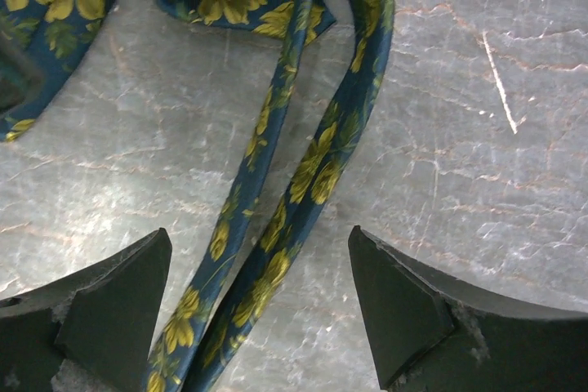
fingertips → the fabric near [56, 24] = 16 cm
